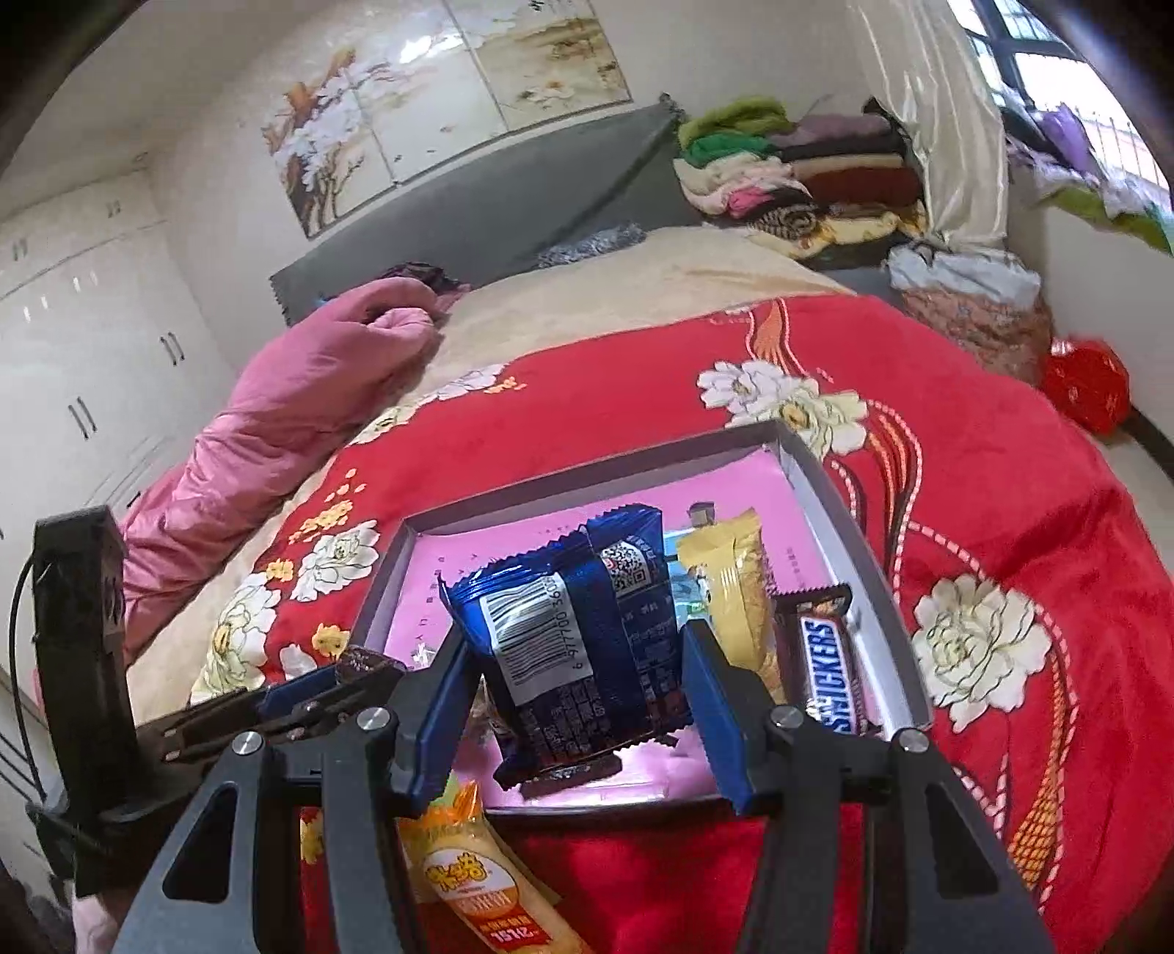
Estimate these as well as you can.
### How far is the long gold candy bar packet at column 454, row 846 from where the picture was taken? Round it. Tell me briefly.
Close to 12 centimetres.

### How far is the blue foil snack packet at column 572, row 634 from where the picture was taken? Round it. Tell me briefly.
Close to 11 centimetres.

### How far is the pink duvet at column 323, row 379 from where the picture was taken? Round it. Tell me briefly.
Close to 67 centimetres.

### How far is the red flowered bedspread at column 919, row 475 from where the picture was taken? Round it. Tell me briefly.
Close to 22 centimetres.

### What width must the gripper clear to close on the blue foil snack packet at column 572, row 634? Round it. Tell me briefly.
Something like 5 centimetres.

